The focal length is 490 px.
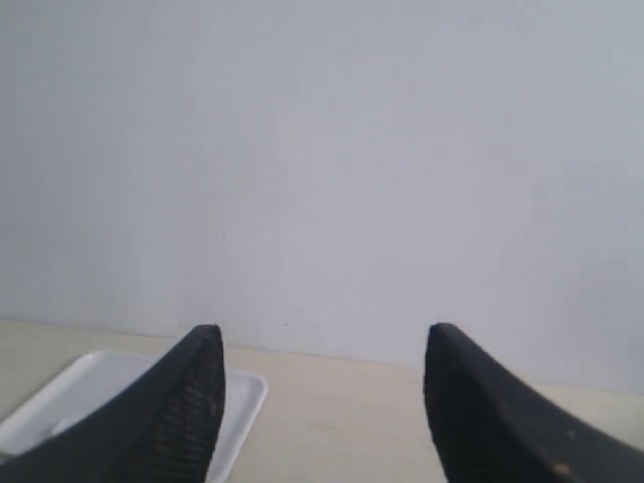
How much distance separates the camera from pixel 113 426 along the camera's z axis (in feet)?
0.251

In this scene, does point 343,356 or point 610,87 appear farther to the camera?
point 343,356

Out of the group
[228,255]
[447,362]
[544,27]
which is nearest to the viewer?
[447,362]

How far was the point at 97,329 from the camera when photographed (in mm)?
700

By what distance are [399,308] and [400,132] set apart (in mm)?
224

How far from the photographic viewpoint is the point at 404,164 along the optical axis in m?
0.569

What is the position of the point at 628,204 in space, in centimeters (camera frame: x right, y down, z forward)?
(34.0, -1.7, 55.3)

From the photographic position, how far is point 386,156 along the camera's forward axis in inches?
22.39

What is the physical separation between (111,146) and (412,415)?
0.482m

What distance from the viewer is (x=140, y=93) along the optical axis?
0.576 metres

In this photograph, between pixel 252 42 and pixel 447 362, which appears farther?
pixel 252 42

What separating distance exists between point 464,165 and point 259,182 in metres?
0.239

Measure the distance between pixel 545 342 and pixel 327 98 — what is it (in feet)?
1.327

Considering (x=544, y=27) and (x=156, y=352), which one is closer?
(x=544, y=27)

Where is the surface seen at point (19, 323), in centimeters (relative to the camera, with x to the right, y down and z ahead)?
(-42.7, 14.7, 71.1)

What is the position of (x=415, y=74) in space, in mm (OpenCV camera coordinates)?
(102, -157, 538)

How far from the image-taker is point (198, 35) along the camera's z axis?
21.67 inches

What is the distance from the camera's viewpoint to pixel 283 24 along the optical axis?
1.766ft

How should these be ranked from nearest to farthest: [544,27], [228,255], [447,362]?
1. [447,362]
2. [544,27]
3. [228,255]

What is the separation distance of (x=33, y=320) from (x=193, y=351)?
0.717 metres

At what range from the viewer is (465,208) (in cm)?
57.7

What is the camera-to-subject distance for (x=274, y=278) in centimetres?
63.7

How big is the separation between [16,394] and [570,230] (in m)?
0.660
